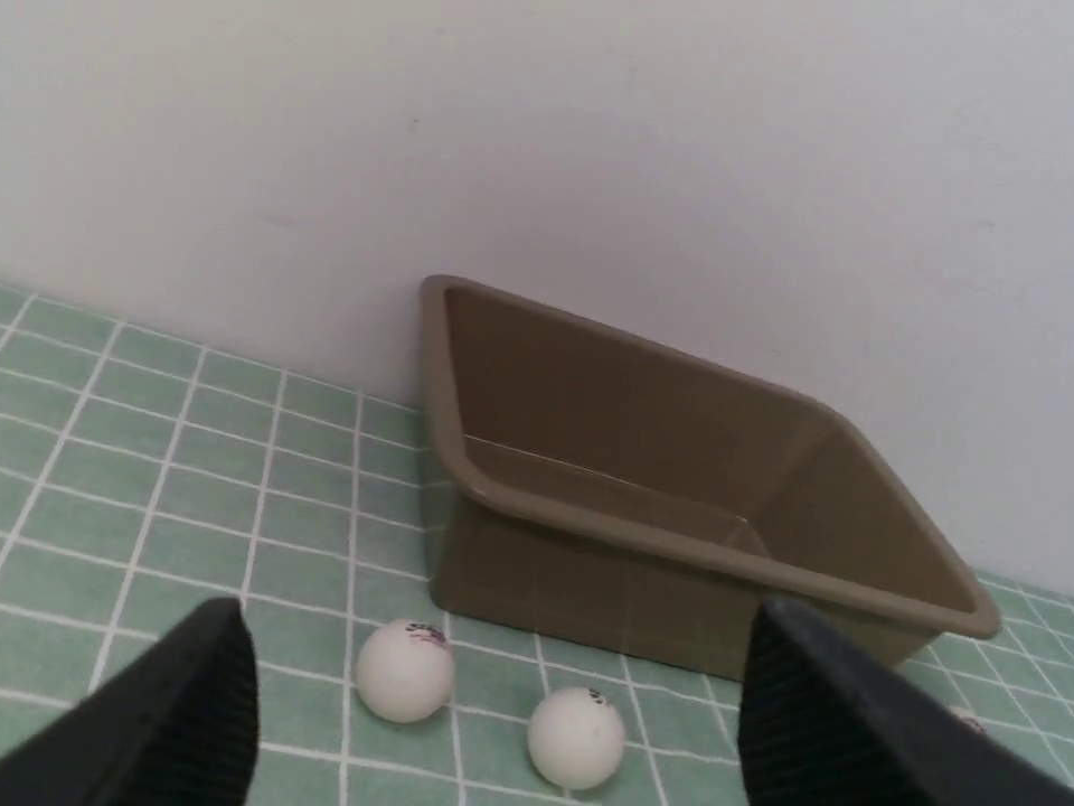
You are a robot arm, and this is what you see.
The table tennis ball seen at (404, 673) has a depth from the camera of 394mm.
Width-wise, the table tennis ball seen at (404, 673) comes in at 40mm.
